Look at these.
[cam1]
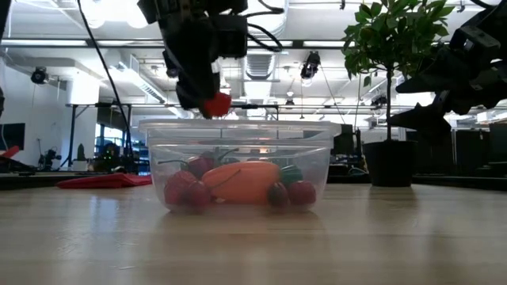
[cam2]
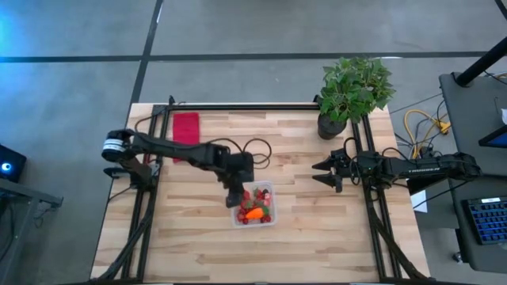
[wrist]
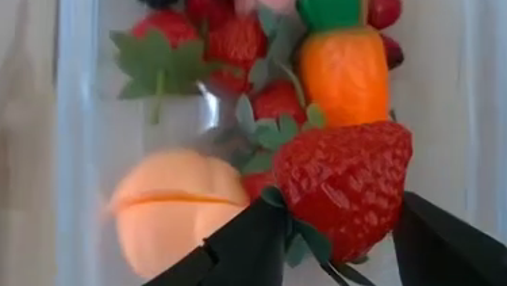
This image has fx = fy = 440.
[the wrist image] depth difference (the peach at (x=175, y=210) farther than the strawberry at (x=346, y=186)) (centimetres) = 7.1
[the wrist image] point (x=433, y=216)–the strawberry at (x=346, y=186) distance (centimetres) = 1.9
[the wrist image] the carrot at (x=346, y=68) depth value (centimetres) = 18.9
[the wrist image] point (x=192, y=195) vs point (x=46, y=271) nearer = point (x=192, y=195)
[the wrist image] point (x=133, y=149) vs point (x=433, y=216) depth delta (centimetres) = 11.8
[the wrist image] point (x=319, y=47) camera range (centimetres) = 19.3
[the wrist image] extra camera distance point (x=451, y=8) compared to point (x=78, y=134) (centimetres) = 6.6
